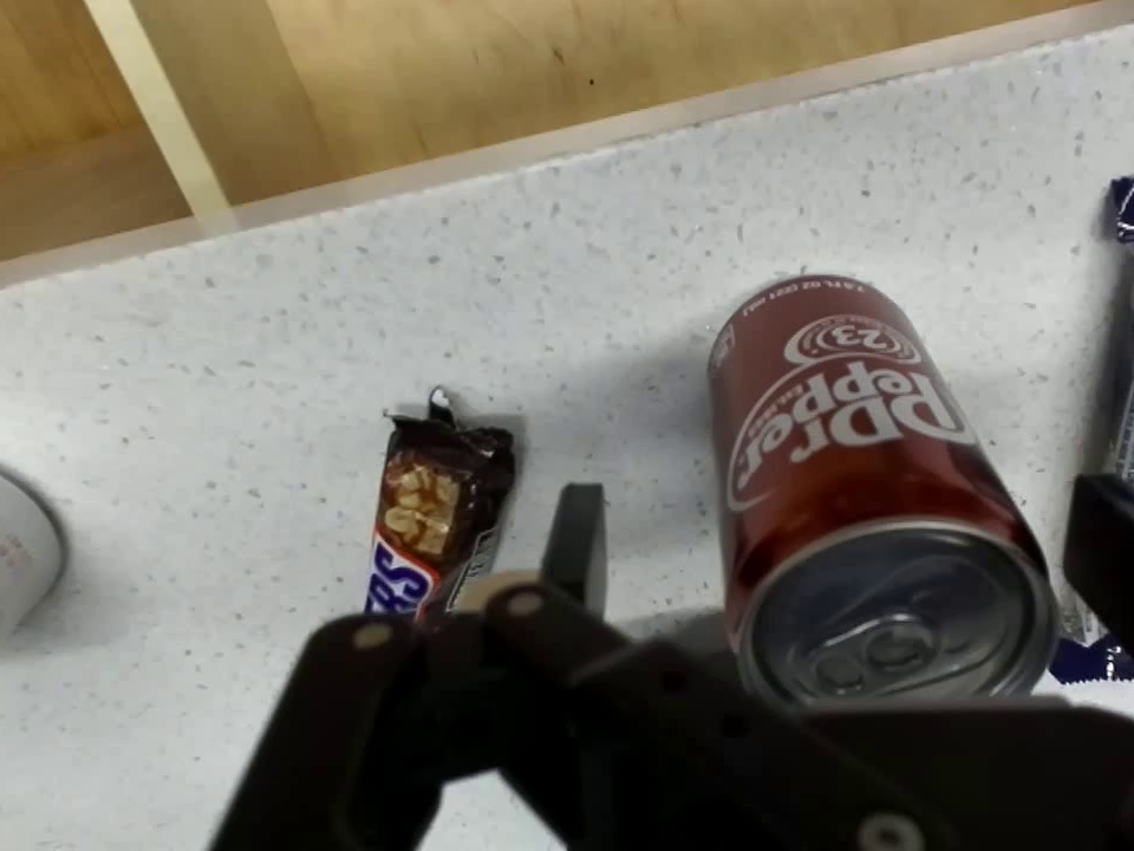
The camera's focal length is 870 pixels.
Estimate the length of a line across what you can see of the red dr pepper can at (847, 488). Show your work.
Actual size ≈ 5.3 cm
Edge pixels: (719, 497), (998, 478)
Size in pixels = √((998 - 719)² + (497 - 478)²) = 280 px
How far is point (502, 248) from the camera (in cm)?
21.8
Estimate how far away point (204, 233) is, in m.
0.223
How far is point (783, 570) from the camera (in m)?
0.148
